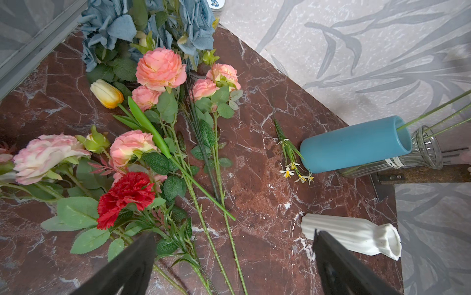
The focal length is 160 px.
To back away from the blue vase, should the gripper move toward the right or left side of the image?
left
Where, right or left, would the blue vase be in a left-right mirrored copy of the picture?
left
